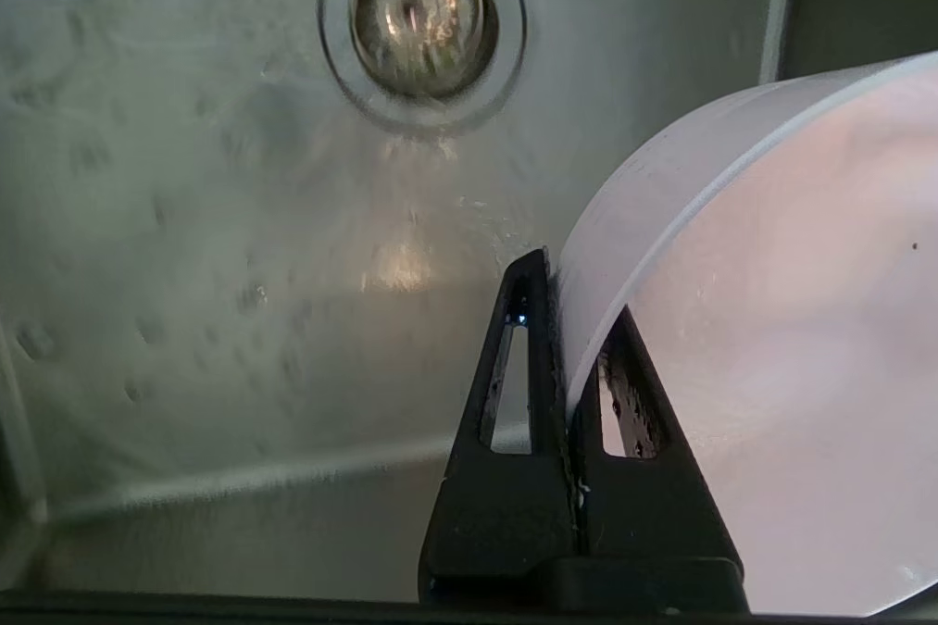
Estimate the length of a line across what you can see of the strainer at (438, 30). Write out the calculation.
True size: about 8.1 cm
Edges: (352, 30), (496, 30)
Size in pixels = 496 - 352 = 144 px
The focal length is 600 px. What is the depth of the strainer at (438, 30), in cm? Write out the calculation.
Depth = focal length * true size / size in pixels = 600 * 8.1 / 144 = 33.8 cm
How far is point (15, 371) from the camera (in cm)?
31.7
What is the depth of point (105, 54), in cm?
28.8
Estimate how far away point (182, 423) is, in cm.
35.0
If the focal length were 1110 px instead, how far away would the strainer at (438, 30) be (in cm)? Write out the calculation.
Depth = focal length * true size / size in pixels = 1110 * 8.1 / 144 = 62.4 cm
